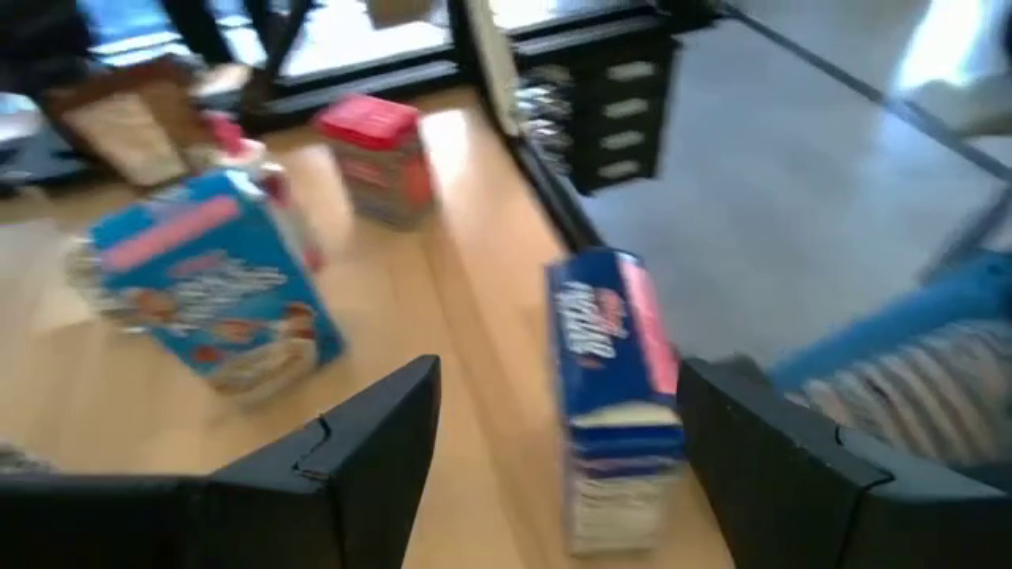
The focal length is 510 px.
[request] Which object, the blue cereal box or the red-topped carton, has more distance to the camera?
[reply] the red-topped carton
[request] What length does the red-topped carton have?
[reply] 102 millimetres
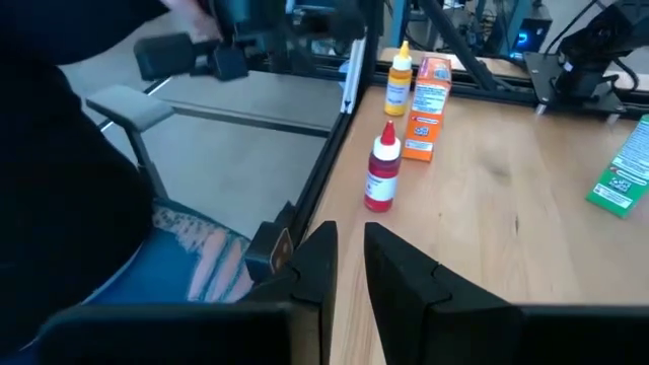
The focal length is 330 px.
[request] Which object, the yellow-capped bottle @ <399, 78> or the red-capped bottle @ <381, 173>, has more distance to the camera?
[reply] the yellow-capped bottle
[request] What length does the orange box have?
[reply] 138 millimetres
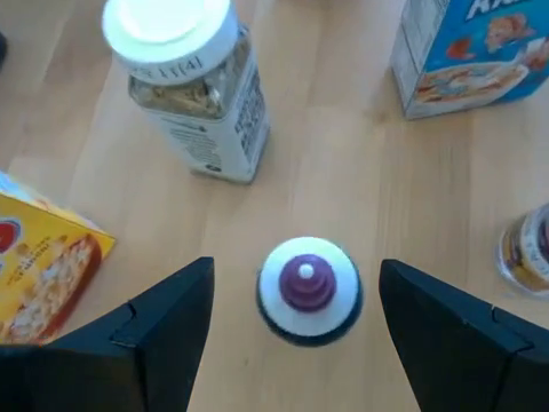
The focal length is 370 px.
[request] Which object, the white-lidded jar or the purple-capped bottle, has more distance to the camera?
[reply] the white-lidded jar
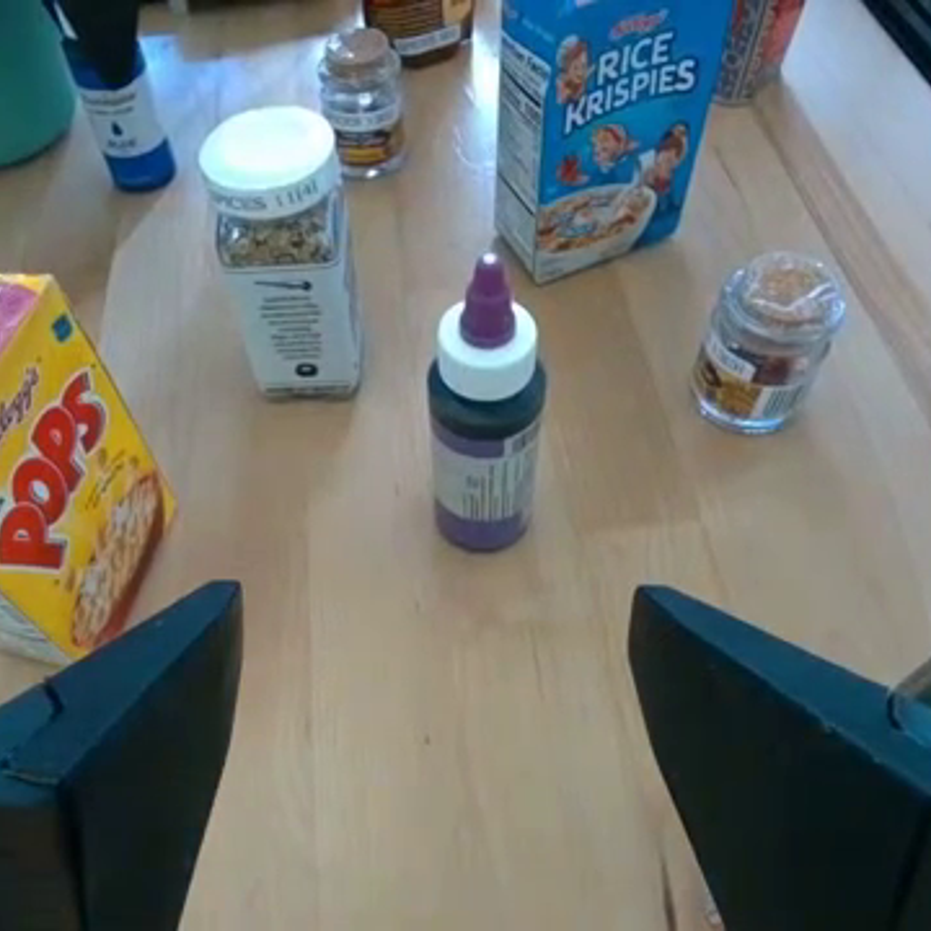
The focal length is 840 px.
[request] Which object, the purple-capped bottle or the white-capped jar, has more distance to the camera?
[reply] the white-capped jar
